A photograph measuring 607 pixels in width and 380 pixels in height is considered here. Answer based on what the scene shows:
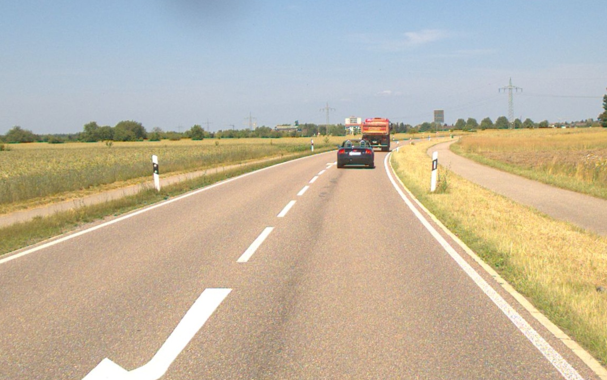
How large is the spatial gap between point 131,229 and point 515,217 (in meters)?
7.24

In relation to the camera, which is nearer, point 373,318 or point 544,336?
point 544,336

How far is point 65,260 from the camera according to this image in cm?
1072

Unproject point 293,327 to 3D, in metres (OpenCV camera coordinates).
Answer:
(-0.08, 1.05, 6.98)

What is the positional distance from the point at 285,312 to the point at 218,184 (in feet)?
64.0

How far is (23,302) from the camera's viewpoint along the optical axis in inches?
318

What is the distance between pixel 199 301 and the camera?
26.5ft

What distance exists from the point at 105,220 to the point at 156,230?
269 cm

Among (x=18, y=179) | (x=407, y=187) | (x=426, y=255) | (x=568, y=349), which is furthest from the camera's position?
(x=18, y=179)

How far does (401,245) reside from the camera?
12045 millimetres

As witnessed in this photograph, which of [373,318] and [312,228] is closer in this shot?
[373,318]

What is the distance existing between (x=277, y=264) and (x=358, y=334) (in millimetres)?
3701

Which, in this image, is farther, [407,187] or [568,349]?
[407,187]

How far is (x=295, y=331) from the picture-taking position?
686 centimetres

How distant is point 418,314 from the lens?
752 centimetres

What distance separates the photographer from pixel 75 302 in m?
8.09

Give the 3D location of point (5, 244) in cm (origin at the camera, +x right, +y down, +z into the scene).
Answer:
(-417, 72, 1235)

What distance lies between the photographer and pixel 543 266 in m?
9.75

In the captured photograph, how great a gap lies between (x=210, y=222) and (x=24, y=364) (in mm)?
9393

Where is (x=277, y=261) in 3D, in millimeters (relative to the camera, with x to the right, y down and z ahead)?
(-309, 827, 10576)

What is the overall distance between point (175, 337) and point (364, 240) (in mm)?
6350

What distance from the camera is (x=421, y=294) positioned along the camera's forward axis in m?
8.23

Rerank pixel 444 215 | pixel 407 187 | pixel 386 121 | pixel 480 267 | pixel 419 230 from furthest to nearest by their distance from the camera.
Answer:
pixel 386 121
pixel 407 187
pixel 444 215
pixel 419 230
pixel 480 267
